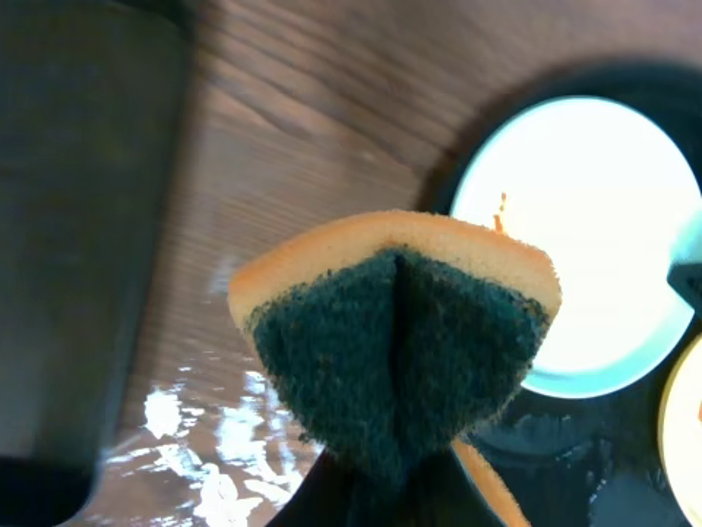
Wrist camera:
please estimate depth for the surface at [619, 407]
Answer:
I'd estimate 314 mm.
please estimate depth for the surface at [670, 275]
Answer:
I'd estimate 305 mm.
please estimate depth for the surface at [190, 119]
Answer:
I'd estimate 273 mm.
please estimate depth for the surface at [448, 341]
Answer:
I'd estimate 65 mm.
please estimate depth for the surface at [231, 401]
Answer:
I'd estimate 284 mm.
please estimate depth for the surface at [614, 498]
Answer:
I'd estimate 318 mm.
